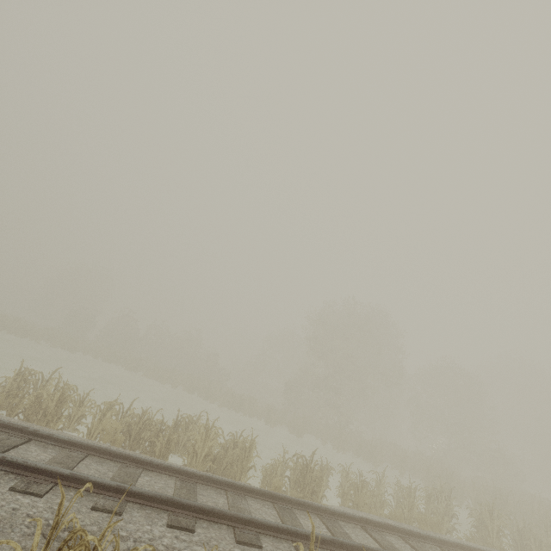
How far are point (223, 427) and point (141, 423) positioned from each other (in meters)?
11.2

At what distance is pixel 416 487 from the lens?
1080cm

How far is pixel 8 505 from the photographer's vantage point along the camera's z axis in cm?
393

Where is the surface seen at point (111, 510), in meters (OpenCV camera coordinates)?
(-2.63, 3.78, 4.42)

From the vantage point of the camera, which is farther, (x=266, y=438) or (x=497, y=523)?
(x=266, y=438)

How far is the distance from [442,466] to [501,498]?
6379 mm

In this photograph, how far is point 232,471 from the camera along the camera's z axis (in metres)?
9.09

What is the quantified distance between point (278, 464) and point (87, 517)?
6811mm

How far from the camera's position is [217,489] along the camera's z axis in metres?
6.57

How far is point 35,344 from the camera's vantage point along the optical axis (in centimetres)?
2833

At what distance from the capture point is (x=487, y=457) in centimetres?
2502

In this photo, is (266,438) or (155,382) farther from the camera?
(155,382)

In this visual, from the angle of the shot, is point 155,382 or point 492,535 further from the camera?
point 155,382

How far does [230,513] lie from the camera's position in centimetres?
517

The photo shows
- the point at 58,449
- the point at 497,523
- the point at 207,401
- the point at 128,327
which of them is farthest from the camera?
the point at 128,327

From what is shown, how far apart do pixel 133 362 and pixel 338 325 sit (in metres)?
23.0

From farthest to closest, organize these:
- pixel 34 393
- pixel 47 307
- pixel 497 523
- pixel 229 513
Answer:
pixel 47 307, pixel 497 523, pixel 34 393, pixel 229 513

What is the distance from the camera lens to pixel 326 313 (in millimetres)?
33531

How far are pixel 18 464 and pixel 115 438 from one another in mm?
3705
